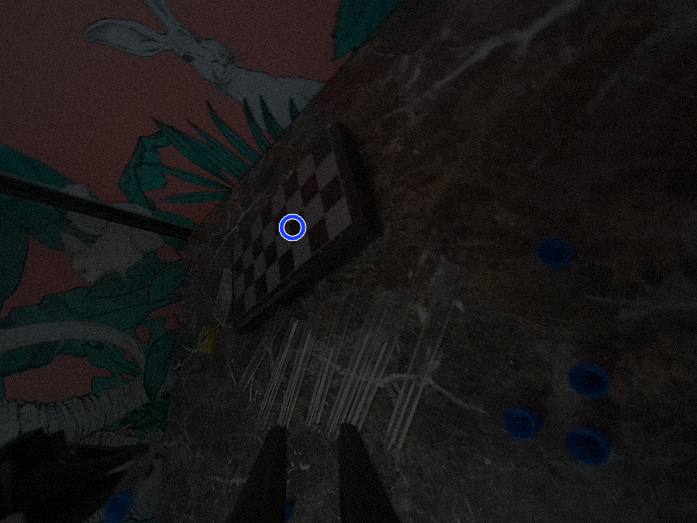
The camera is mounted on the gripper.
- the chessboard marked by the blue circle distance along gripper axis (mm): 295
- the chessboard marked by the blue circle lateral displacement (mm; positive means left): +22
